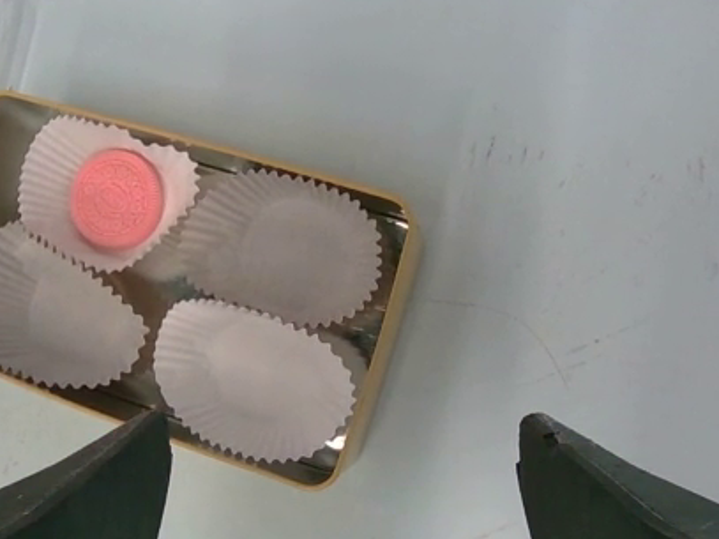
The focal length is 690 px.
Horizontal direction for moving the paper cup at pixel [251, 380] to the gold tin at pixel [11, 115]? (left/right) left
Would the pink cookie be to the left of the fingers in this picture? yes
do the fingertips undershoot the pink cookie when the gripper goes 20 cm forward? no
